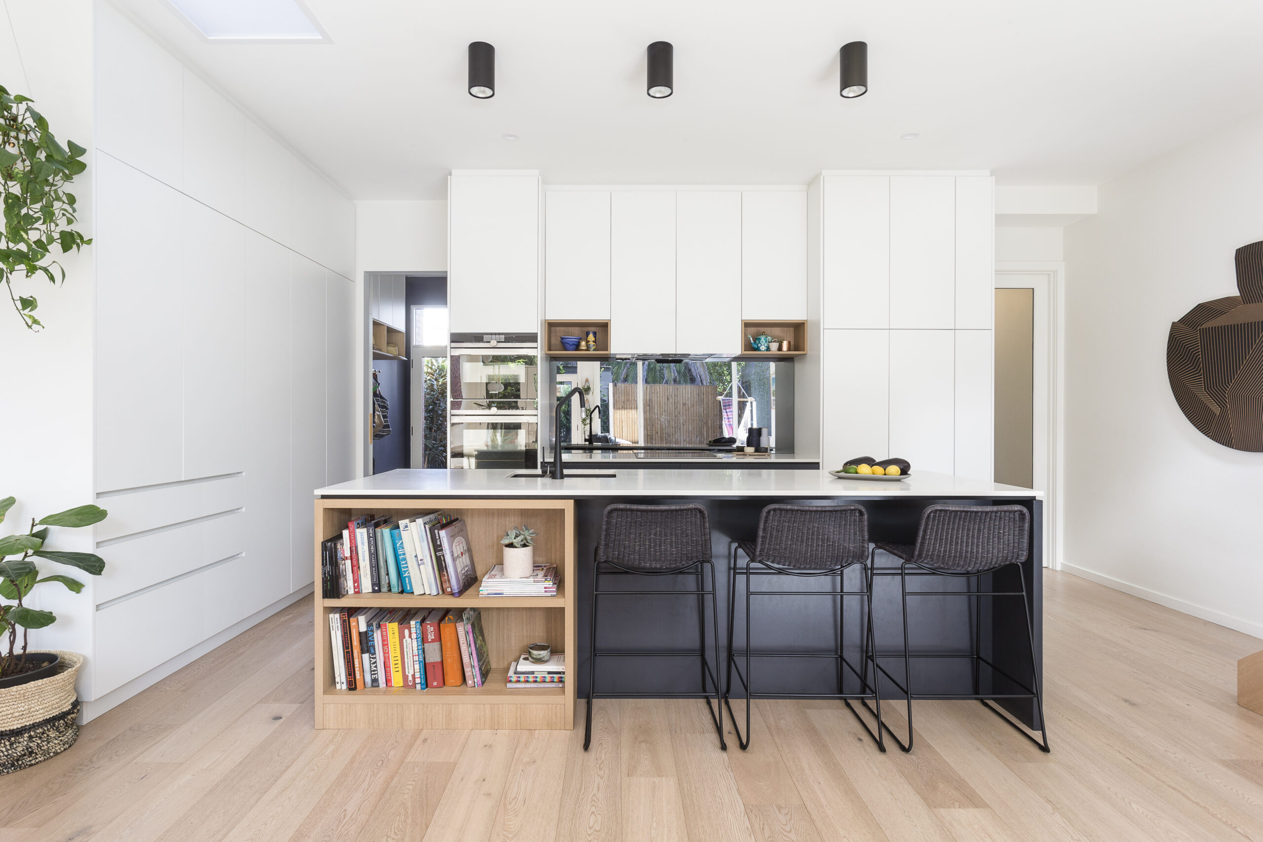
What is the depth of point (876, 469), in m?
2.656
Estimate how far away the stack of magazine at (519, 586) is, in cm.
233.0
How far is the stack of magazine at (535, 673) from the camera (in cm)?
240.0
